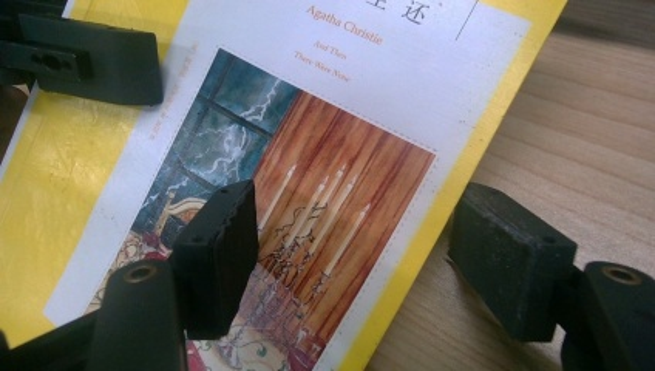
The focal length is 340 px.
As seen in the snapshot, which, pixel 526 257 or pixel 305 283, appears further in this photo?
pixel 305 283

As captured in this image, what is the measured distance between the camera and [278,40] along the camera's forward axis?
3.73 inches

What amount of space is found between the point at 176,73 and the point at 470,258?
98 mm

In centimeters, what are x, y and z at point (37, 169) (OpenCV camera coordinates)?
(-11.8, -0.6, 13.6)

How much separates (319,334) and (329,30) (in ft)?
0.270

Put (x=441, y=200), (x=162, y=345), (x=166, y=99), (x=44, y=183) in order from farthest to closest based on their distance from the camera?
(x=44, y=183) → (x=166, y=99) → (x=441, y=200) → (x=162, y=345)

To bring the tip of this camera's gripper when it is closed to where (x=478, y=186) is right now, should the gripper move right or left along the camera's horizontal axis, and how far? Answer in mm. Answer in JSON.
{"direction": "right", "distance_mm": 31}

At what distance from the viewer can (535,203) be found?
10.7 cm

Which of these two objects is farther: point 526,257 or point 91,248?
point 91,248

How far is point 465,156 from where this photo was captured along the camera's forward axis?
82 mm

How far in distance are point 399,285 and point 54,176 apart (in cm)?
14.0

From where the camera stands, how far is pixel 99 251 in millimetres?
113

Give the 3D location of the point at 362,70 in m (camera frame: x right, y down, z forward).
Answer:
(0.009, -0.030, 0.089)

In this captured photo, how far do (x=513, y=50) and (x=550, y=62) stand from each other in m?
0.061

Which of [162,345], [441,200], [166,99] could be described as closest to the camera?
[162,345]

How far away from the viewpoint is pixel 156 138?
10.5 centimetres

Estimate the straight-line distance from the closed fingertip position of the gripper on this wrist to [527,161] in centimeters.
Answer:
6.1

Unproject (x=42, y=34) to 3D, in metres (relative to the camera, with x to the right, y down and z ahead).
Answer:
(-0.097, -0.051, 0.114)

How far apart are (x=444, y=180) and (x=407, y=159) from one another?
1.0 cm

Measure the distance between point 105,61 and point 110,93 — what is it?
0.034ft

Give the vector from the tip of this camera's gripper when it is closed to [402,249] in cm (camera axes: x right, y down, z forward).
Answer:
(1.0, 1.0, -2.7)

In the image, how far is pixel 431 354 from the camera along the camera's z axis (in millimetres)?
98

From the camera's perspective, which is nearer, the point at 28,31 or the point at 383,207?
the point at 383,207

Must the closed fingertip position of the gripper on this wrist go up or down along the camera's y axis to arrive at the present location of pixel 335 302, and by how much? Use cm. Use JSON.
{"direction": "down", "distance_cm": 2.4}

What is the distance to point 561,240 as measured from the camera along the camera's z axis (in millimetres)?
62

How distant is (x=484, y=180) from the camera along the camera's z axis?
115 millimetres

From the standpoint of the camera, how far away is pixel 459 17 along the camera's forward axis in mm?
85
